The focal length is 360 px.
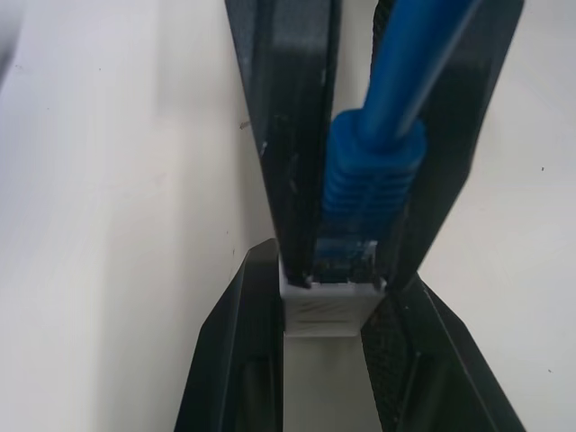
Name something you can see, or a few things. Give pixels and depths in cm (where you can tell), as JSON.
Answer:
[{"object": "white coupler", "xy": [328, 306], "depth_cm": 6.8}, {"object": "blue cable", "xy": [373, 163]}]

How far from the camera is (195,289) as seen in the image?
10.3cm

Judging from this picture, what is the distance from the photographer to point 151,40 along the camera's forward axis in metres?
0.14

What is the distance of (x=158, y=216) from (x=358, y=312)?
2.83 inches

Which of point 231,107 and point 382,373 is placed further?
point 231,107

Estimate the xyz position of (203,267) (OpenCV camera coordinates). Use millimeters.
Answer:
(-25, 15, 106)

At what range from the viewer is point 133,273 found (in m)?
0.11

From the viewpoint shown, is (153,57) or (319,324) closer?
(319,324)

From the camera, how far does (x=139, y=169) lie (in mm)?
120

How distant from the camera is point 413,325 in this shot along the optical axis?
62 mm

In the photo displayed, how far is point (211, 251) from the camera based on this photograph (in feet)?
0.35

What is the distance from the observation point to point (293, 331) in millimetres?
79

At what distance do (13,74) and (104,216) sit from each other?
0.08m

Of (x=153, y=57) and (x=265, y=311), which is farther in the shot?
(x=153, y=57)

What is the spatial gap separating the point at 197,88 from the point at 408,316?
0.11m

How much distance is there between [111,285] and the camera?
105mm

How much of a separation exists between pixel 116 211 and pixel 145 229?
13 mm

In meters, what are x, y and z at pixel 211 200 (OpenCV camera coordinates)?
(-0.024, -0.006, 0.114)
